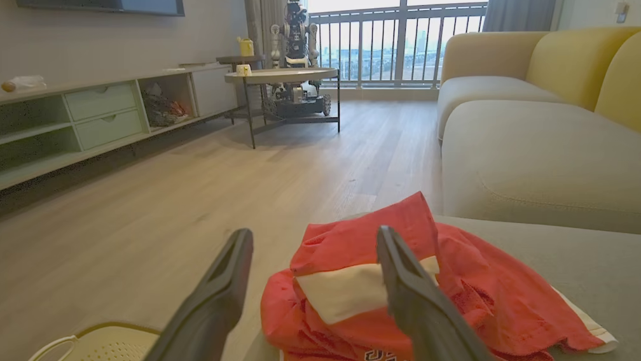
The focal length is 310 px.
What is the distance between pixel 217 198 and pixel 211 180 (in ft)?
0.695

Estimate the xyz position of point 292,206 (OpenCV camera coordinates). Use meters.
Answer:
(-0.117, 0.105, 1.265)

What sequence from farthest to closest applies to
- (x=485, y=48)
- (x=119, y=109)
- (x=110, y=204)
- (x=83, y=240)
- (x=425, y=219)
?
(x=485, y=48) > (x=119, y=109) > (x=110, y=204) > (x=83, y=240) > (x=425, y=219)

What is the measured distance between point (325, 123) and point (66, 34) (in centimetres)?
165.9

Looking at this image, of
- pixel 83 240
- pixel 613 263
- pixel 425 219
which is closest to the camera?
pixel 425 219

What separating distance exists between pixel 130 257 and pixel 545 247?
111.3 cm

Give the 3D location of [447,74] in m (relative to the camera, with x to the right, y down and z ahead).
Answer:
(0.948, -0.794, 2.367)

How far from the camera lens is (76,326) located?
75.0 cm

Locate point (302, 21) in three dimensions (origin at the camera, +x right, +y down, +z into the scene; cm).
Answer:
(-14.6, -125.0, 246.2)

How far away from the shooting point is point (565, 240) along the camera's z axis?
0.400 m

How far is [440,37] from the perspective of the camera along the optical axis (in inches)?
116.61

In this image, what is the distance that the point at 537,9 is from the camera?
8.164 feet

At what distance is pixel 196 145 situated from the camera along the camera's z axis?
2.100 metres

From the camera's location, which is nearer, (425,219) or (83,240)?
(425,219)

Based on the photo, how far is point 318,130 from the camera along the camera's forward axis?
2.273 metres

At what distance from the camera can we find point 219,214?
1.233 m

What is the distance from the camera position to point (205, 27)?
2.508 meters

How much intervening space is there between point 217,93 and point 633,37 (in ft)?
7.404

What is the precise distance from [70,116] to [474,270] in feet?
5.873

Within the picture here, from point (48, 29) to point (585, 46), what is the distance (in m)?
2.538

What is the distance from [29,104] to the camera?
1391mm

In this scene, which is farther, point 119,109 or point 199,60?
point 199,60

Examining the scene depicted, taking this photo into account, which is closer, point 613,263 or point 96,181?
point 613,263
